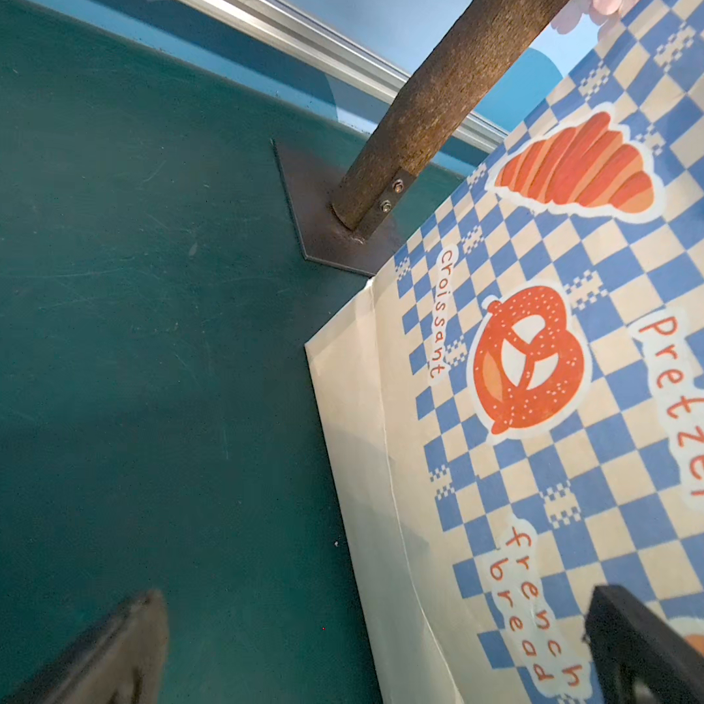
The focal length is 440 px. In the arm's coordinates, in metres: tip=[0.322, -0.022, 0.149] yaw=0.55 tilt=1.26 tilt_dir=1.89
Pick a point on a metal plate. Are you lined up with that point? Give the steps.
Metal plate: at (333, 245)
Where the gripper would land if lowered vertically: (188, 661)
Error right in the picture ~ 0.045 m
Error up in the picture ~ 0.281 m
Picture right, in the arm's axes = (cos(yaw), sin(yaw)) = (cos(0.55), sin(0.55)) = (0.853, 0.523)
Picture up, in the arm's axes = (-sin(yaw), cos(yaw)) = (-0.523, 0.853)
Move = error right * picture right + error up * picture up = 0.045 * (0.853, 0.523) + 0.281 * (-0.523, 0.853) = (-0.109, 0.263) m
New position = tip + move = (0.322, -0.022) + (-0.109, 0.263) = (0.213, 0.241) m
Distance to move = sqrt((-0.109)**2 + 0.263**2) = 0.285 m
Lined up (within 0.02 m)? 0.285 >= 0.02, so no
